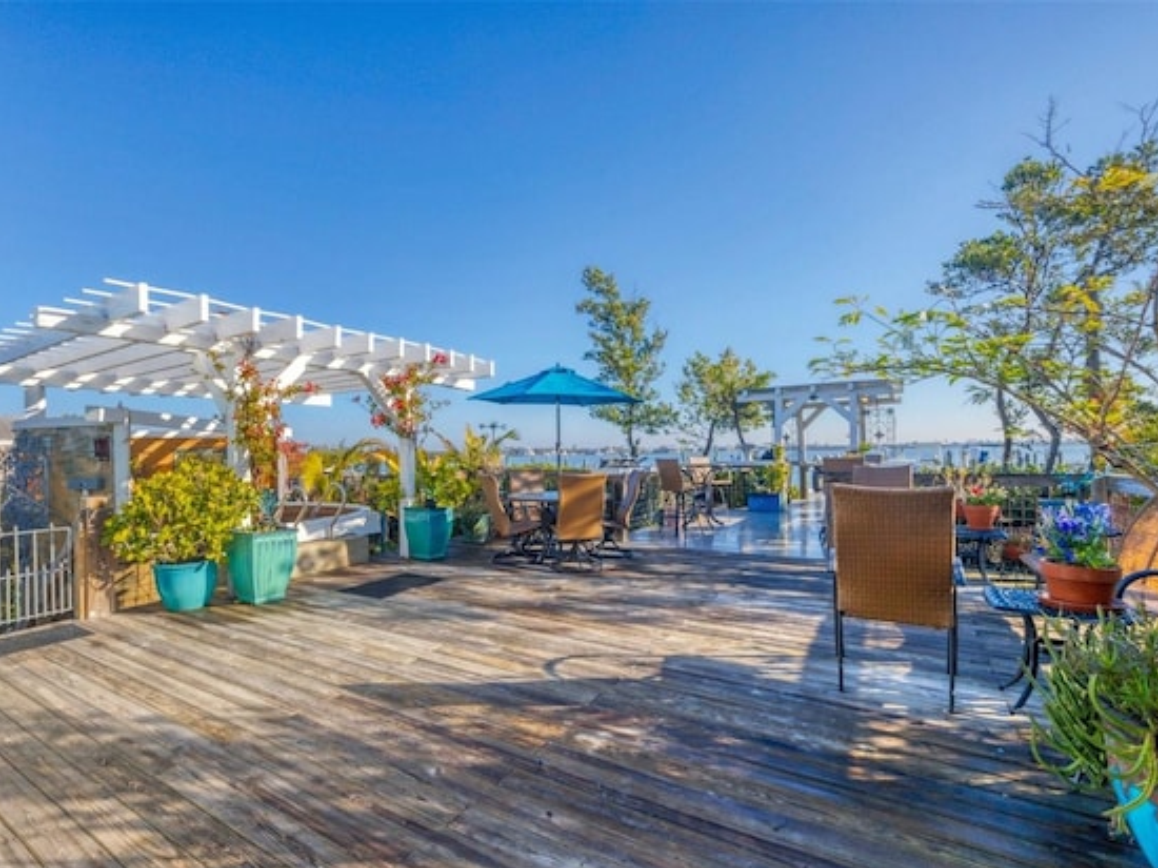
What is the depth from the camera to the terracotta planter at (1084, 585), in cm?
249.8
